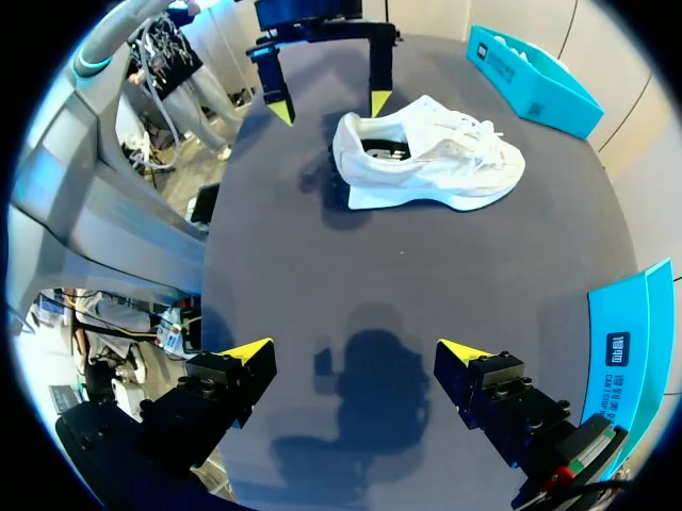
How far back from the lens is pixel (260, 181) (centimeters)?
33.7 cm from the camera.
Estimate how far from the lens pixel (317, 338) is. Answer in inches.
Around 10.3 in.
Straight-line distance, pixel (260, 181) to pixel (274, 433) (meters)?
Straight line: 0.393 m.
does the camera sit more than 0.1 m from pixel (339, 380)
yes
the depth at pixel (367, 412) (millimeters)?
I'd say 231 mm.
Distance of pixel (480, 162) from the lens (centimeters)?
About 22.3 cm.
